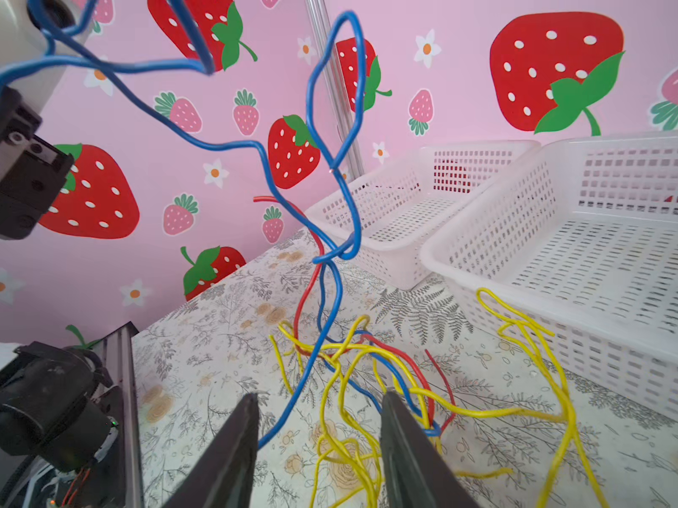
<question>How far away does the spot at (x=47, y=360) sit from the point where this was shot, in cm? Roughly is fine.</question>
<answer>About 30 centimeters.</answer>
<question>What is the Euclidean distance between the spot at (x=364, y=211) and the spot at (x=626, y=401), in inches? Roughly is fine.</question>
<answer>About 18 inches.</answer>
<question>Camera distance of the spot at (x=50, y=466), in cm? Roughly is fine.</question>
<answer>About 34 centimeters.</answer>
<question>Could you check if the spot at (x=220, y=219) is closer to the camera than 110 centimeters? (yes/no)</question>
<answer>Yes.</answer>
